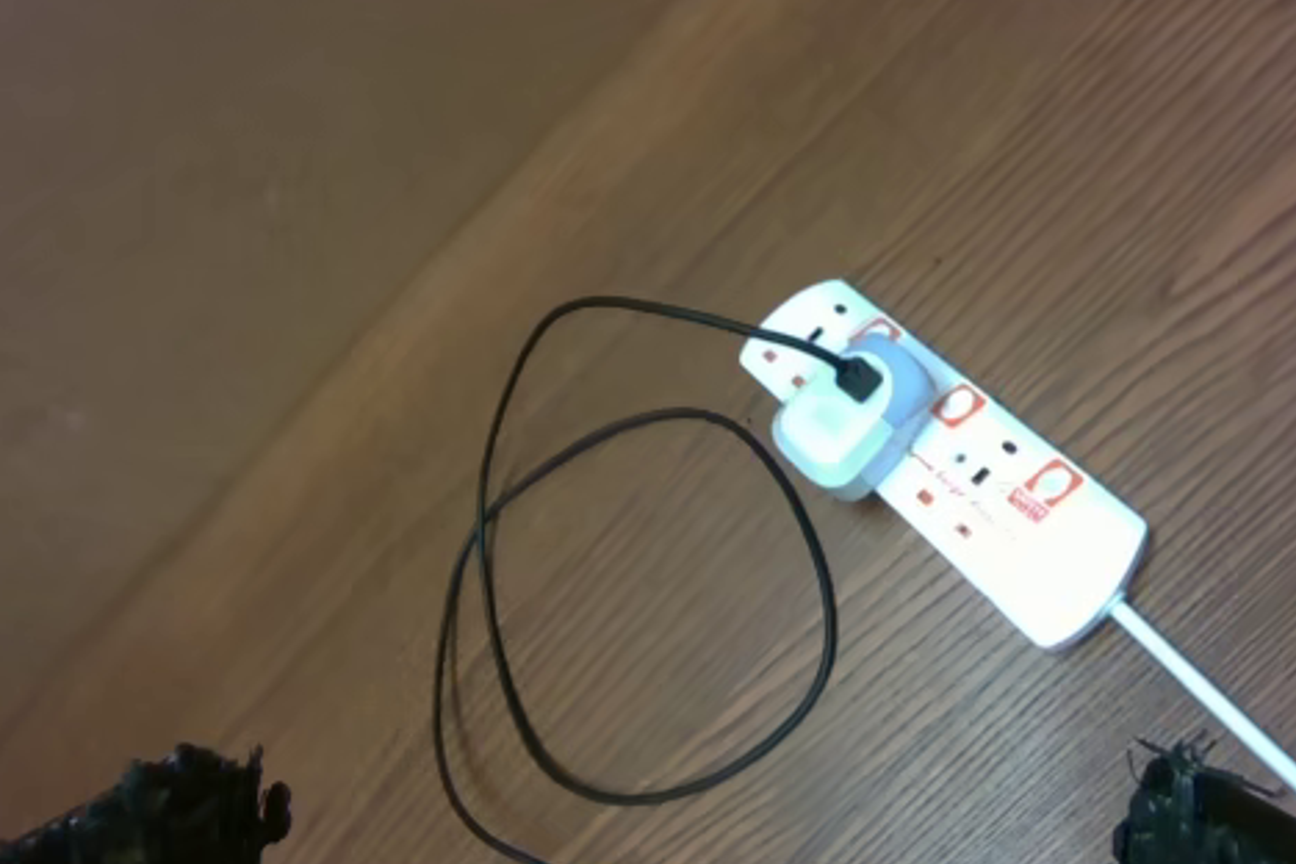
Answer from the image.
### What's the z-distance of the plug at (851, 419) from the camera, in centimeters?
38.2 centimeters.

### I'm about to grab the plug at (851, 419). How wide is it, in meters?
0.067 meters.

